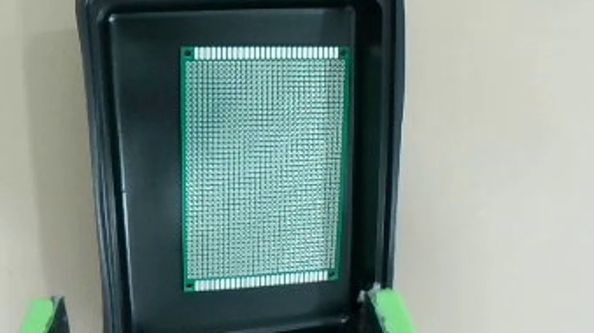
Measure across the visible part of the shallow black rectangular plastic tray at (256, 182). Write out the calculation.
Real size ≈ 13.3 cm
Edges: (95, 189), (396, 177)
Size in pixels = √((396 - 95)² + (189 - 177)²) = 301 px
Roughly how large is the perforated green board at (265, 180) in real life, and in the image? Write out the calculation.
Real size ≈ 11.8 cm
Edges: (265, 48), (265, 286)
Size in pixels = 286 - 48 = 238 px
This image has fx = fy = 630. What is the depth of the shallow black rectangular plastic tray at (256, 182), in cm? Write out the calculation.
Distance = focal length × real size / size in pixels = 630 × 13.3 / 301 = 27.8 cm
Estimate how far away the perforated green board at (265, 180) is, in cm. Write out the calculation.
Distance = focal length × real size / size in pixels = 630 × 11.8 / 238 = 31.2 cm
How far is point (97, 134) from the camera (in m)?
0.254
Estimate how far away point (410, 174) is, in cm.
31.5
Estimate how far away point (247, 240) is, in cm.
30.3
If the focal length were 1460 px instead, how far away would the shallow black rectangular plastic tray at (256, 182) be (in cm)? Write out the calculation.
Distance = focal length × real size / size in pixels = 1460 × 13.3 / 301 = 64.5 cm
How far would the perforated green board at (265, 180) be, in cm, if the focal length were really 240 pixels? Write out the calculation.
Distance = focal length × real size / size in pixels = 240 × 11.8 / 238 = 11.9 cm
